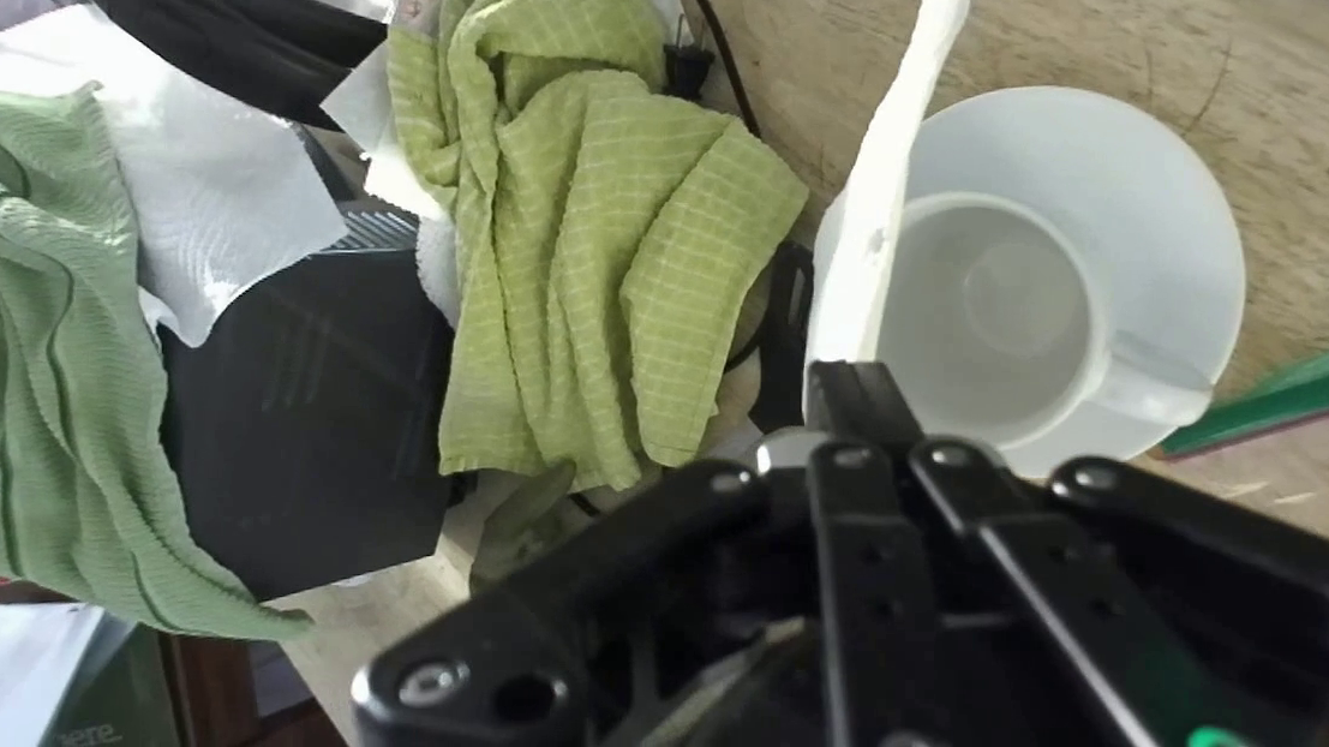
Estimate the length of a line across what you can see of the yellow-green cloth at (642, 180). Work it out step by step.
Real size: about 17.4 cm
Edges: (446, 206), (782, 162)
Apparent size = sqrt((782 - 446)^2 + (206 - 162)^2) = 339 px
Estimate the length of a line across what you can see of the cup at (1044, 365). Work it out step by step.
Real size: about 6.8 cm
Edges: (1029, 441), (1069, 243)
Apparent size = sqrt((1069 - 1029)^2 + (441 - 243)^2) = 202 px
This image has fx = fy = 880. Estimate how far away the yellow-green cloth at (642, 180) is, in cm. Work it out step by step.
Distance = focal length * real size / apparent size = 880 * 17.4 / 339 = 45.2 cm
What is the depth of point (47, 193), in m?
0.448
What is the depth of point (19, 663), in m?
1.201
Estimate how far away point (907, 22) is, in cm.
42.1
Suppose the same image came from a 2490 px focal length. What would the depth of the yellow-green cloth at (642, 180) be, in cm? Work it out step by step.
Distance = focal length * real size / apparent size = 2490 * 17.4 / 339 = 127.8 cm
